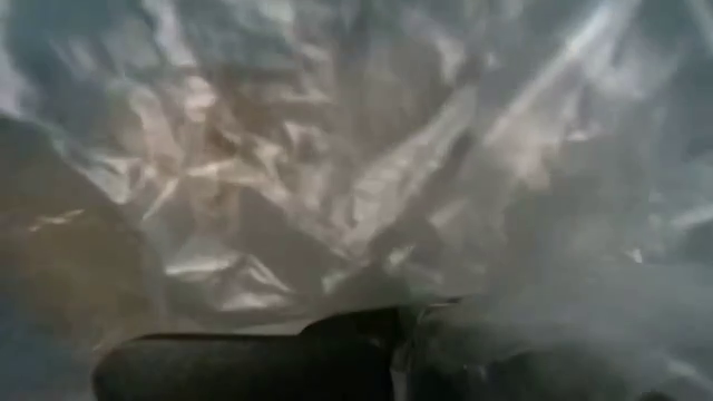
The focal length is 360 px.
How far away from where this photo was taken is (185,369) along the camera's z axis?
35mm

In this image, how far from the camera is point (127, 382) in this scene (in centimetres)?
3.5

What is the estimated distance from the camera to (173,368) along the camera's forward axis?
0.115 feet
